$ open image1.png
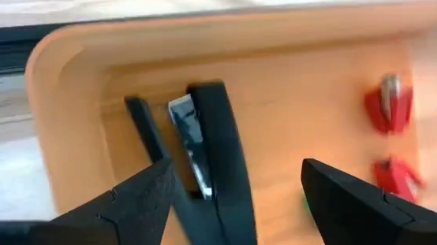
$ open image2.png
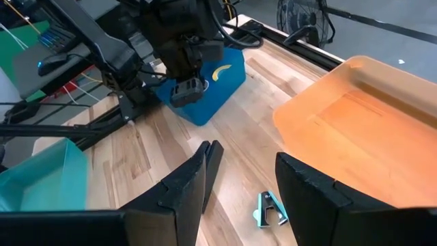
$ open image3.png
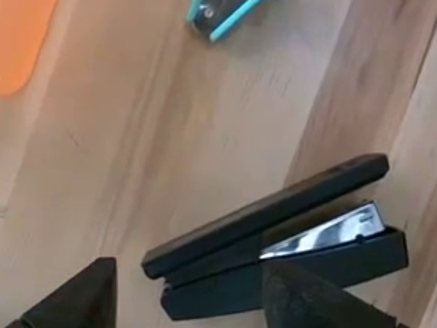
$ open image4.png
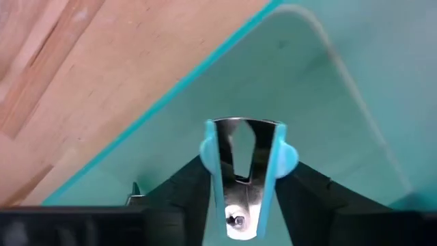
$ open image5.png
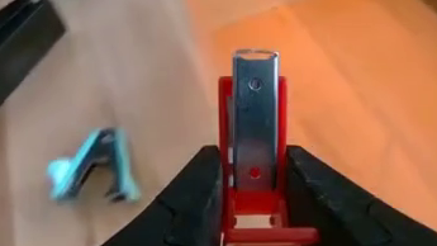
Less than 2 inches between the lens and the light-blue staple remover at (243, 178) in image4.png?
no
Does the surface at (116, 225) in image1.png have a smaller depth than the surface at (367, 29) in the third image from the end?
yes
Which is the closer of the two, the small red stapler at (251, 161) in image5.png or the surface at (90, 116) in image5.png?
the small red stapler at (251, 161) in image5.png
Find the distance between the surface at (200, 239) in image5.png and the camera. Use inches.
about 2.5 inches
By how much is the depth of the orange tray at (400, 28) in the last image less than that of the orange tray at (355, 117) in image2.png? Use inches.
2.8 inches
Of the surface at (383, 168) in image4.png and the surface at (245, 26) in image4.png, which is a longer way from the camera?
the surface at (383, 168) in image4.png
